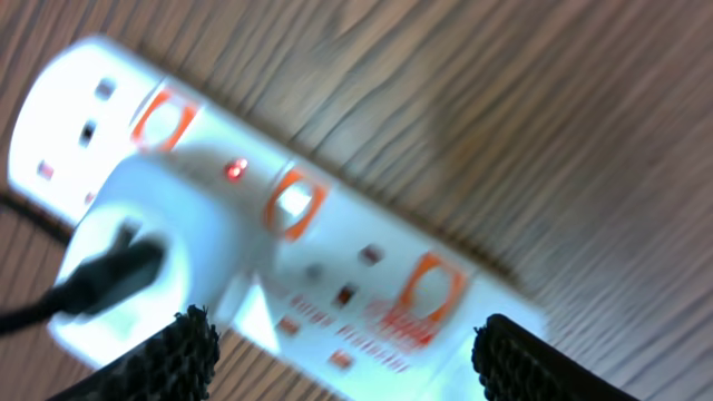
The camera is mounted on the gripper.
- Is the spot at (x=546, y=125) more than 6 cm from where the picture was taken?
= Yes
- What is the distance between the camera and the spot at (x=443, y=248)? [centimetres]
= 12.3
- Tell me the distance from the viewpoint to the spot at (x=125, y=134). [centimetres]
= 12.5
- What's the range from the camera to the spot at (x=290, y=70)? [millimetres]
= 137
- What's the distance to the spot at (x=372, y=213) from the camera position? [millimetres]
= 122
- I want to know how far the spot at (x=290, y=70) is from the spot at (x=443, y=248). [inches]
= 3.4
